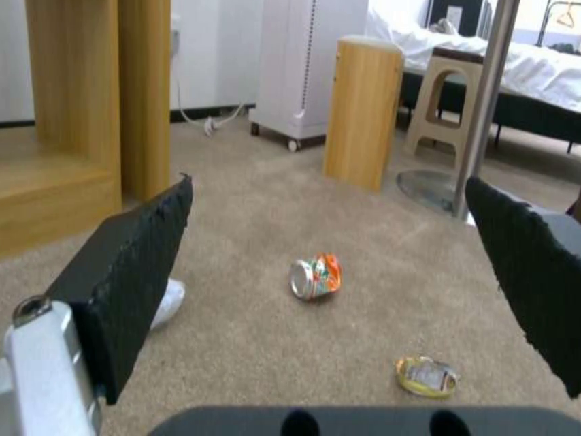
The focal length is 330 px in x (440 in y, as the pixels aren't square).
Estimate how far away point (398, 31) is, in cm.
222.5
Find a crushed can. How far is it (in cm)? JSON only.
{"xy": [316, 276], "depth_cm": 61.6}
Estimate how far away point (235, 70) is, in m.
1.828
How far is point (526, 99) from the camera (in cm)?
191.4
